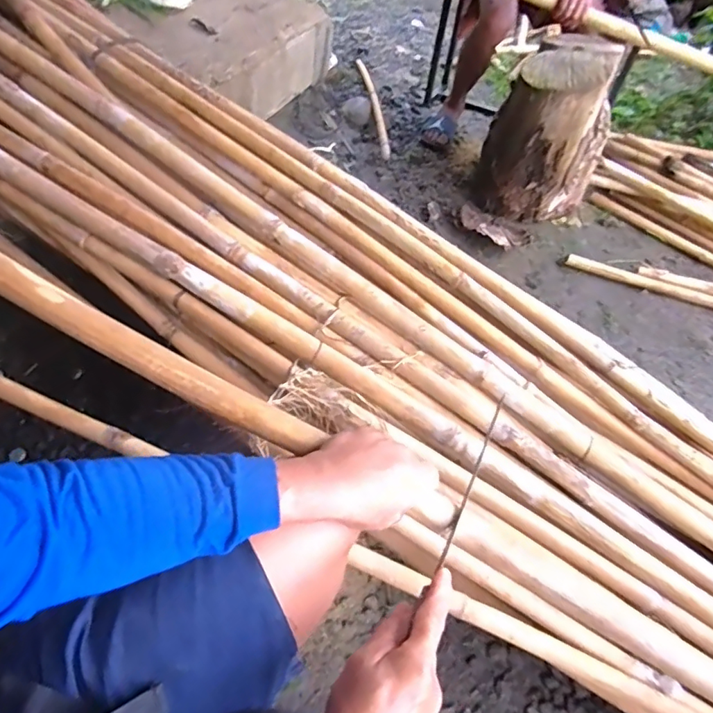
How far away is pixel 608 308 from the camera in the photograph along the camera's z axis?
4.352 feet

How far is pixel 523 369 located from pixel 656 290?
80.0 cm

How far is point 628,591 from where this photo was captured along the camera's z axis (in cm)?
67.2

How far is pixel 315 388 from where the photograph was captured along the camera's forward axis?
0.688 metres

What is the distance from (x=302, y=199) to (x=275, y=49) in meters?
0.828

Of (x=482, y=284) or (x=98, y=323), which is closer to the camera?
(x=98, y=323)

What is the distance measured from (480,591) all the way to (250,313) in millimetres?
491

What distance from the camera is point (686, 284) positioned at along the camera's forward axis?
1413 mm

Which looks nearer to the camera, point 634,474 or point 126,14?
point 634,474

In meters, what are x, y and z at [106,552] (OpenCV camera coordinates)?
(-0.174, 0.136, 0.344)

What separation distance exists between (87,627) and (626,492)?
0.682 metres

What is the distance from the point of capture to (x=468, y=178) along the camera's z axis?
1.624 meters

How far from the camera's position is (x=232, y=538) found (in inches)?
15.67

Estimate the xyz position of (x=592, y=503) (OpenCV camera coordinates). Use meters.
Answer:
(0.327, 0.203, 0.705)

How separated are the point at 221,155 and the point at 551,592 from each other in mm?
889

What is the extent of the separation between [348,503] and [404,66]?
2.355 m

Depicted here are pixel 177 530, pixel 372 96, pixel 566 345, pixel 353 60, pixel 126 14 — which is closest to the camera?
pixel 177 530

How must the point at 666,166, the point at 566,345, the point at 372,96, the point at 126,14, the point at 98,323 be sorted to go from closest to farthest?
the point at 98,323 < the point at 566,345 < the point at 126,14 < the point at 666,166 < the point at 372,96

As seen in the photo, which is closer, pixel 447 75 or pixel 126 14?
pixel 126 14

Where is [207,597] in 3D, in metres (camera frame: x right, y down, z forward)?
(-0.134, 0.215, 0.446)

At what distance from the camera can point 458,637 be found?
0.814 meters

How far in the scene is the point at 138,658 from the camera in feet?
1.376

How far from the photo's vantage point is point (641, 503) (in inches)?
28.25
